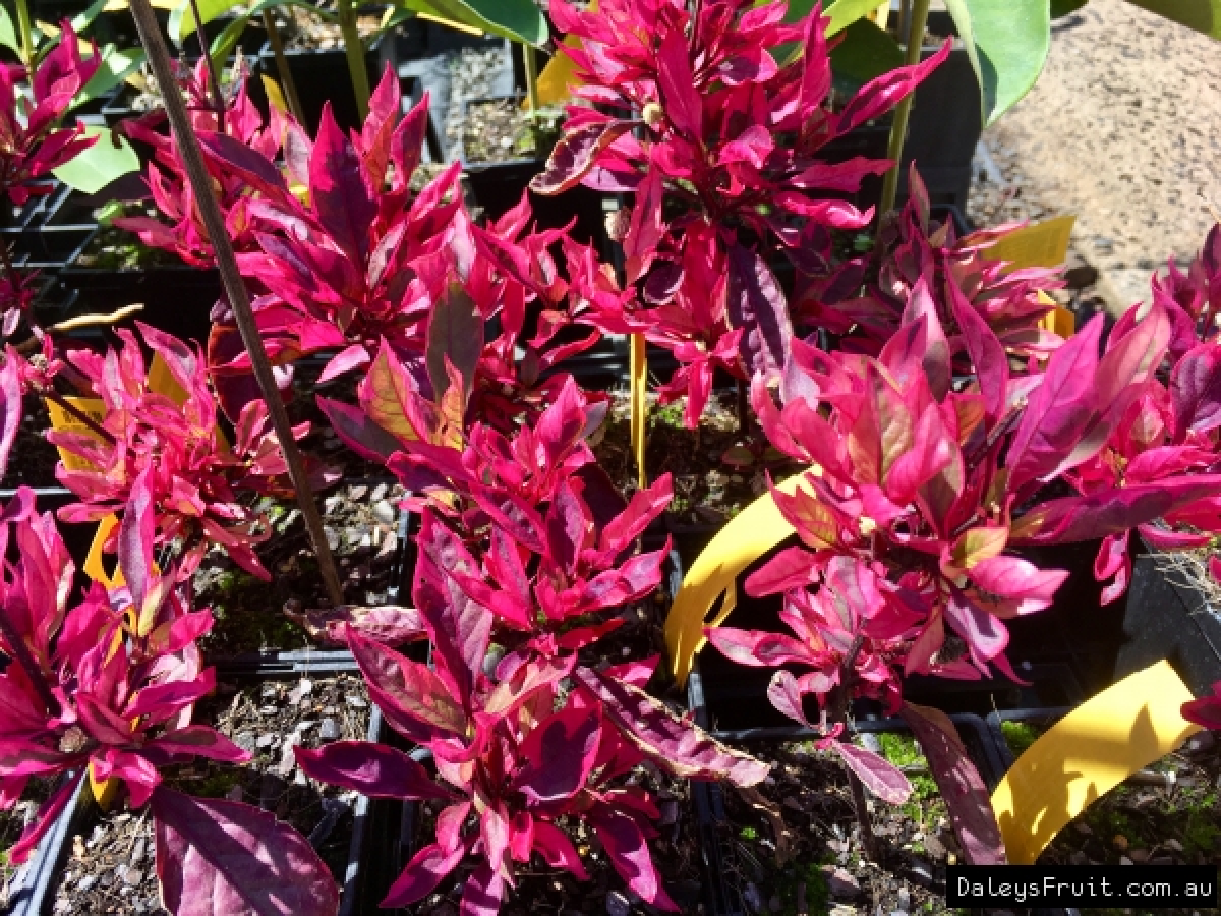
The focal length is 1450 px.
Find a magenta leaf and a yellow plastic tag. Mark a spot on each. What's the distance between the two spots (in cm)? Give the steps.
Magenta leaf: pixel (670, 733), depth ≈ 33.5 cm
Yellow plastic tag: pixel (1089, 758), depth ≈ 34.9 cm
Offset in the image plane ≈ 10.2 cm
Depth offset = 34.9 - 33.5 = 1.4 cm
Total distance = sqrt(offset in the image plane^2 + depth offset^2) = sqrt(10.2^2 + 1.4^2) = 10.3 cm
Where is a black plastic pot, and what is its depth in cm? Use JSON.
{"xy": [151, 290], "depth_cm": 56.1}
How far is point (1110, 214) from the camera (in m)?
0.768
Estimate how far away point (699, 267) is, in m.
0.405
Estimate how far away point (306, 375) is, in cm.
53.3
